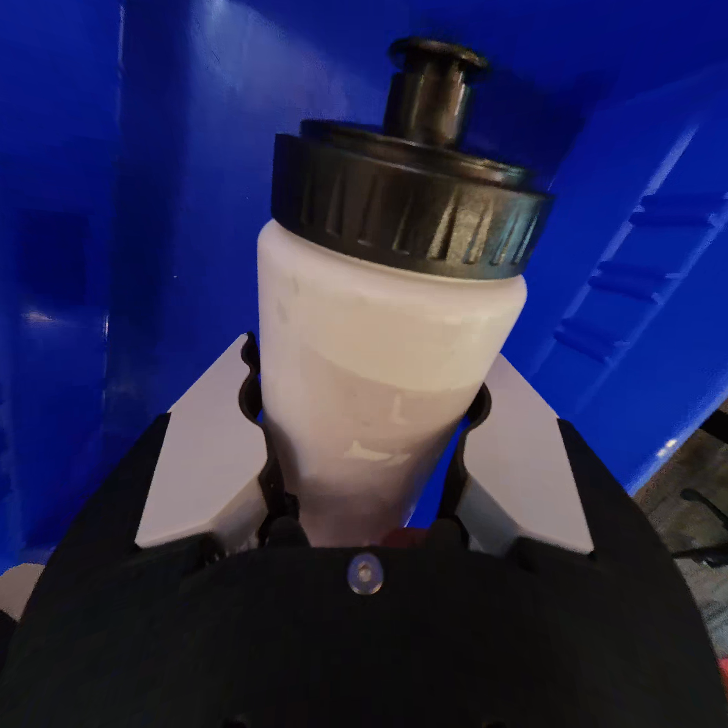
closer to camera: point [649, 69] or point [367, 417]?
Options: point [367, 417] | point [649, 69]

point [367, 417]

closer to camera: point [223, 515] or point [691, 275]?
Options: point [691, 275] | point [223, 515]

point [223, 515]

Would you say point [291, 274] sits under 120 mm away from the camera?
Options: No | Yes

Yes

